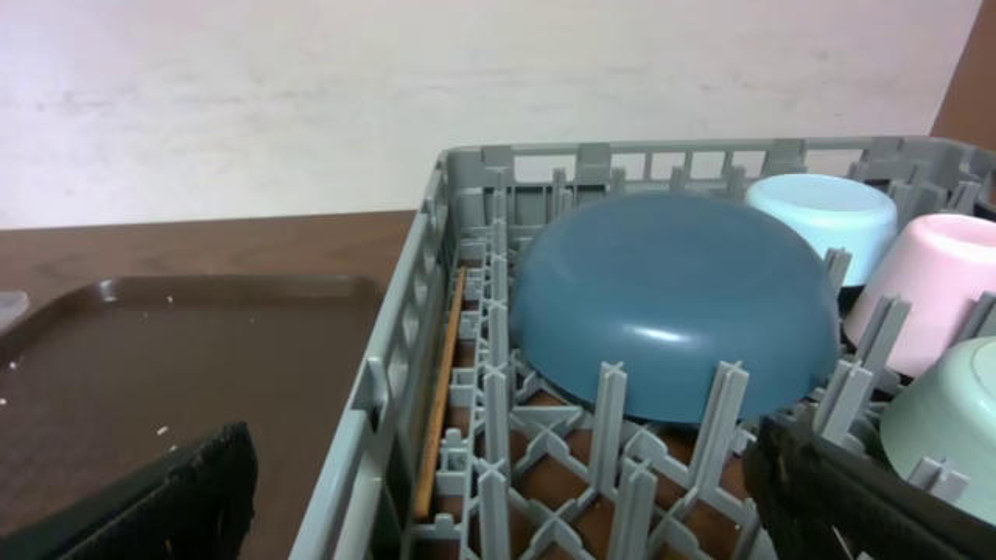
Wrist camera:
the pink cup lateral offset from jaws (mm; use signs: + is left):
-250
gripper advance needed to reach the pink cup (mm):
190
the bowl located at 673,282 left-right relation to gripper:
right
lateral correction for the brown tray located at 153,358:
left
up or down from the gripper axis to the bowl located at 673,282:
down
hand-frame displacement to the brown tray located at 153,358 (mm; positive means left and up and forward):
[262, -144, 249]
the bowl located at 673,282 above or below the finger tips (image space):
above
